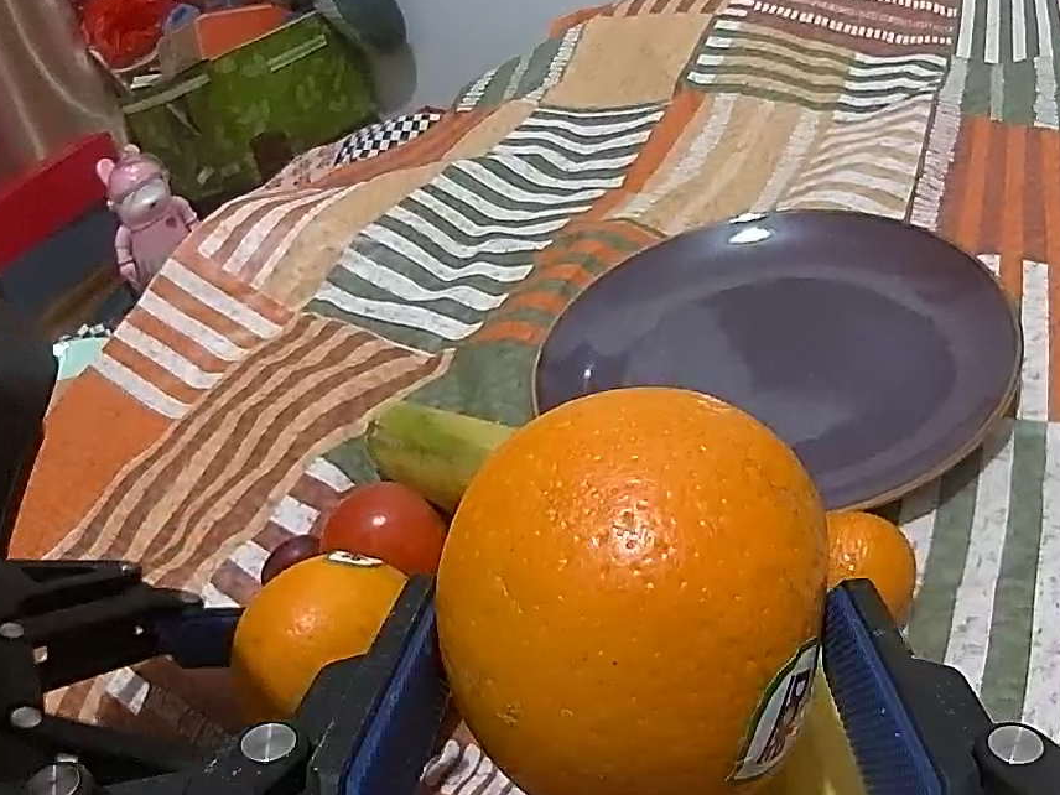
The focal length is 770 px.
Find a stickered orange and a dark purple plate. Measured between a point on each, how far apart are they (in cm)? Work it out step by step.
Stickered orange: pixel (633, 551), depth ≈ 9.4 cm
Dark purple plate: pixel (853, 333), depth ≈ 30.8 cm
Difference in the image plane ≈ 10.3 cm
Depth difference = 30.8 - 9.4 = 21.4 cm
Distance = √(difference in the image plane² + depth difference²) = √(10.3² + 21.4²) = 23.7 cm
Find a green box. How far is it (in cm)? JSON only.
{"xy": [296, 82], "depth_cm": 141.0}
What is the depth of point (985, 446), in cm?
24.8
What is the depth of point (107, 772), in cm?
11.5
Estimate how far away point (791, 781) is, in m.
0.14
